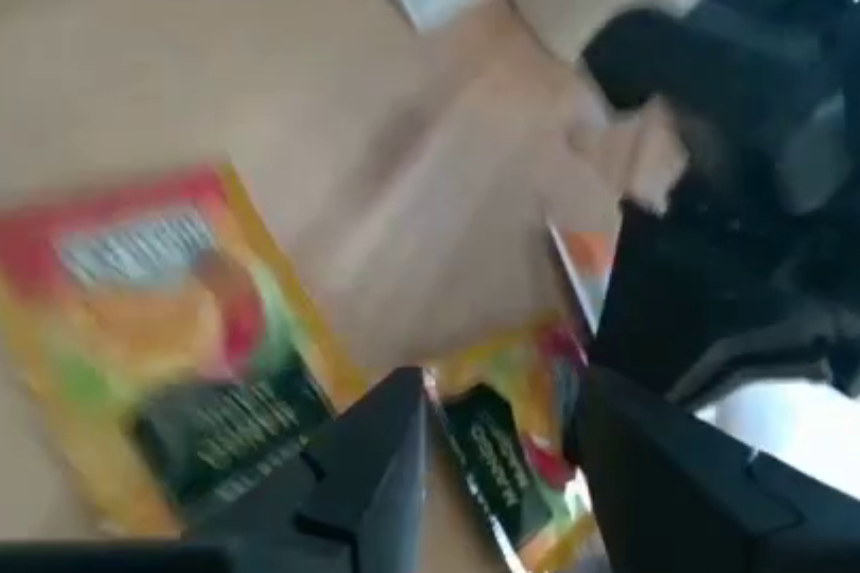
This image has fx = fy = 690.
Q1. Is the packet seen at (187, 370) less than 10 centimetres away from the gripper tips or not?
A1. Yes.

